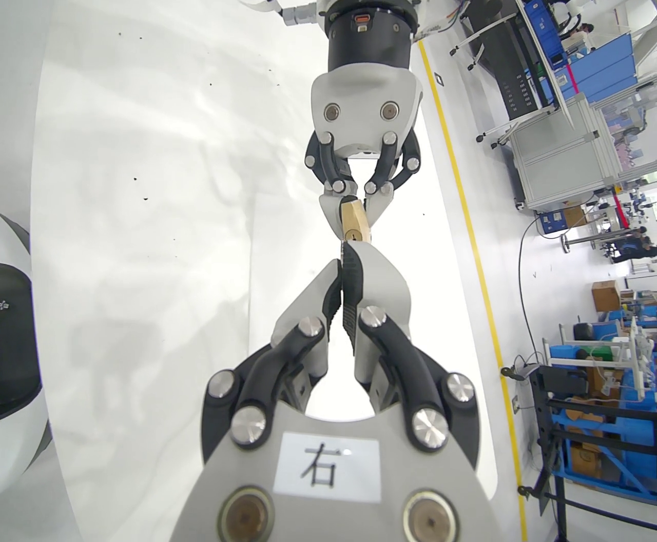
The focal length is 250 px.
Q: Tell me the distance from the viewpoint to the spot at (498,259). (Unit: feet)
A: The camera is 7.0 ft from the spot at (498,259).
Q: Distance of the spot at (520,244) relative to the spot at (258,259) (feet)?
A: roughly 9.8 ft
Q: How far away from the viewer does the spot at (507,292) sit (feet)?
A: 7.0 ft, roughly.
